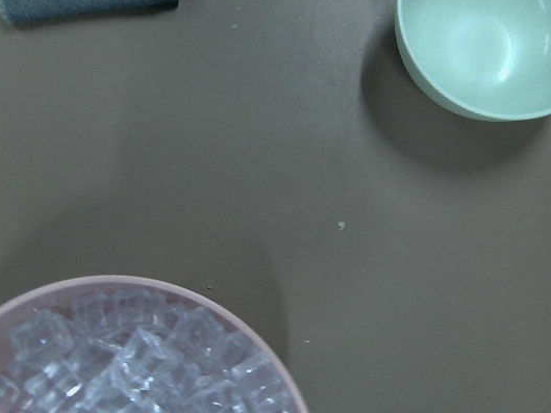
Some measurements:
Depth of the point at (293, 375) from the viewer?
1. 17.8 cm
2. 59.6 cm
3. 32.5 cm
3
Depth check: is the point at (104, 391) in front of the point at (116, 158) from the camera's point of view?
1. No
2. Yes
2
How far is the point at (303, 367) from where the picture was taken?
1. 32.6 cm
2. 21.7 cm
1
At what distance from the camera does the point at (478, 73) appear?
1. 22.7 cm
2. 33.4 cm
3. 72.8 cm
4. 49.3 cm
2
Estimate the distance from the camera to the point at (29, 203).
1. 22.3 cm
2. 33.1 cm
2
